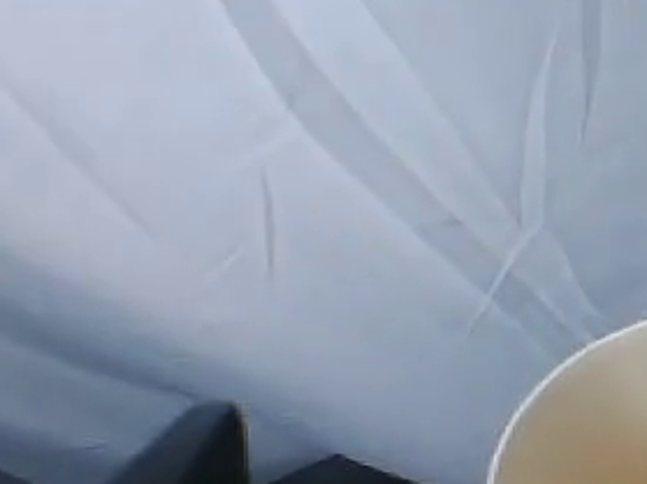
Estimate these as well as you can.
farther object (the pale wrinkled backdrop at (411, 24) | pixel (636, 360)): pale wrinkled backdrop at (411, 24)
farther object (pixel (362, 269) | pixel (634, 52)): pixel (362, 269)
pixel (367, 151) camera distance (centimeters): 49
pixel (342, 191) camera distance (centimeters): 51
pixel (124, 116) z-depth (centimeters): 49
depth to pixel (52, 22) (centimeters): 45
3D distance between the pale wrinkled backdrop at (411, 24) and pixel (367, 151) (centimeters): 7
